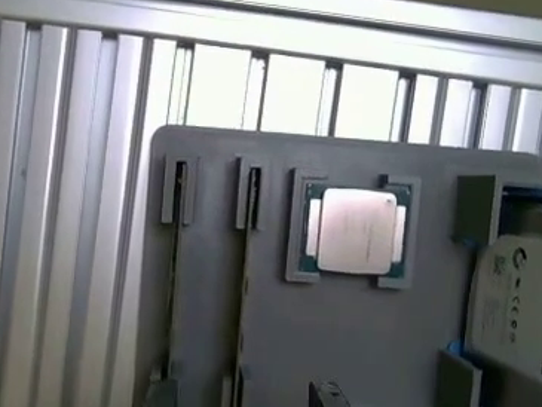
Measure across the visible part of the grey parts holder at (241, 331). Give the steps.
Physical span ≈ 17.0 cm
Edge pixels: (141, 310), (460, 333)
Span in the image = √((460 − 141)² + (333 − 310)²) = 320 px
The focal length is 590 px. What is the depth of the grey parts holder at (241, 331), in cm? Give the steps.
Distance = focal length × physical span ÷ span in the image = 590 × 17.0 ÷ 320 = 31.3 cm
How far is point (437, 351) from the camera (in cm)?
31.1
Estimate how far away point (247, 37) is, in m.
0.307
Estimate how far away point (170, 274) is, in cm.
30.4
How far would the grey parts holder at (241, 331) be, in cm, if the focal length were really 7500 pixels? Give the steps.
Distance = focal length × physical span ÷ span in the image = 7500 × 17.0 ÷ 320 = 398.4 cm
